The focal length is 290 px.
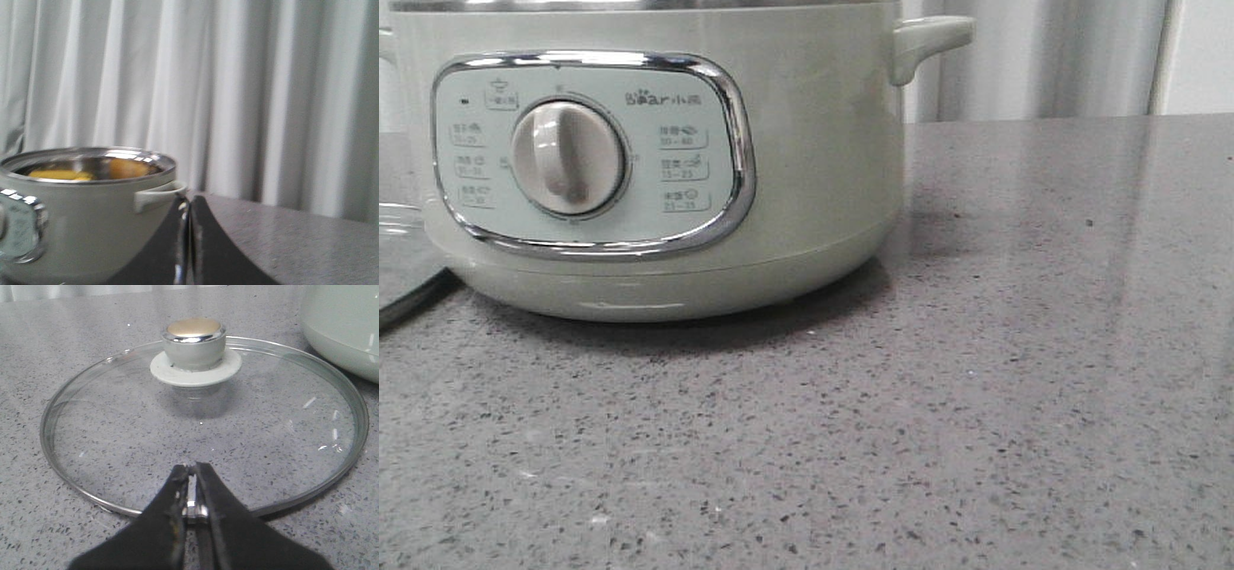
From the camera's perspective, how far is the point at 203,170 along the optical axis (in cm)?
78.9

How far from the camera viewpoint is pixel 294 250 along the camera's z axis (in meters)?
0.477

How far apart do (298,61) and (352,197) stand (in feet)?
1.087

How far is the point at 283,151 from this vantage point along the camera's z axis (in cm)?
69.1

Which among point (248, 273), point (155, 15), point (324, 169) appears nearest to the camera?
point (248, 273)

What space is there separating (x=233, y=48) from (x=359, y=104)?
31.2 centimetres

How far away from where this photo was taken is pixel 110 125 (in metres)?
0.901

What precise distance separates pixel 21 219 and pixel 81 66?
0.721 metres

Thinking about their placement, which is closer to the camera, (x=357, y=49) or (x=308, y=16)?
(x=357, y=49)

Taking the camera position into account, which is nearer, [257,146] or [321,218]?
[321,218]

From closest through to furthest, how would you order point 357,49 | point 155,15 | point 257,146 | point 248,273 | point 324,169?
point 248,273
point 357,49
point 324,169
point 257,146
point 155,15

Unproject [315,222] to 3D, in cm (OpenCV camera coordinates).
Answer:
(25.8, 17.9, 61.0)

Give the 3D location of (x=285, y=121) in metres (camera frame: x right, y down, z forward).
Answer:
(0.219, -0.035, 0.683)

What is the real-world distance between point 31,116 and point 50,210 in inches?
33.80

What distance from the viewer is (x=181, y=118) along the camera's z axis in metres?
0.782

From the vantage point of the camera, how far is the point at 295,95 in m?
0.686

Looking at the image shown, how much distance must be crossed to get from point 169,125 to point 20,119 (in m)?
0.669

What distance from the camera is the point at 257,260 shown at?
43.4 centimetres

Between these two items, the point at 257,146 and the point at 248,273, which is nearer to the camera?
the point at 248,273

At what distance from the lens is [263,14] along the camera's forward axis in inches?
28.29

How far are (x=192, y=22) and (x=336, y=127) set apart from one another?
0.440m

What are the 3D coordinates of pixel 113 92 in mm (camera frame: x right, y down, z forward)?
(-237, -133, 884)

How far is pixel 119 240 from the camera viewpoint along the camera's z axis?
33.0cm
